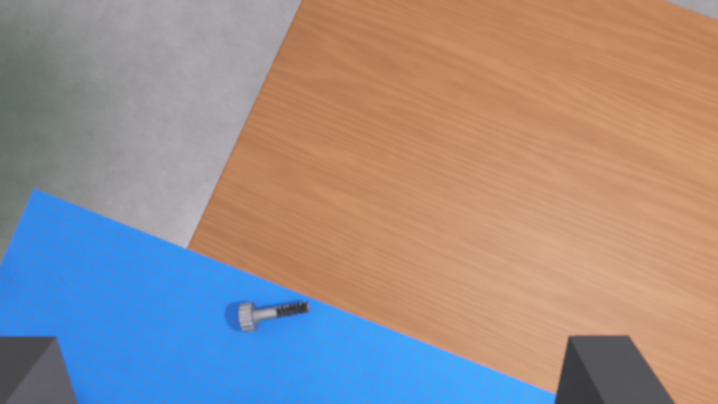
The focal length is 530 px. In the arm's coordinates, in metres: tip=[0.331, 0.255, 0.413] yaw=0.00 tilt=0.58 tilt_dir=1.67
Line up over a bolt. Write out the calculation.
Bolt: pixel (268, 313)
Spot straight below the gripper: (374, 296)
Error right in the picture ≈ -0.084 m
Error up in the picture ≈ -0.013 m
Picture right, in the arm's axes = (cos(yaw), sin(yaw)) = (cos(0.00), sin(0.00)) = (1.000, 0.000)
Picture up, in the arm's axes = (-sin(yaw), cos(yaw)) = (0.000, 1.000)
Move = error right × picture right + error up × picture up = -0.084 × (1.000, 0.000) + (-0.013) × (0.000, 1.000) = (-0.084, -0.013) m
Target = tip + move = (0.331, 0.255) + (-0.084, -0.013) = (0.247, 0.242) m
Distance to move = √((-0.084)² + (-0.013)²) = 0.085 m
Lined up to begin with (within 0.02 m)? 0.085 ≥ 0.02, so no
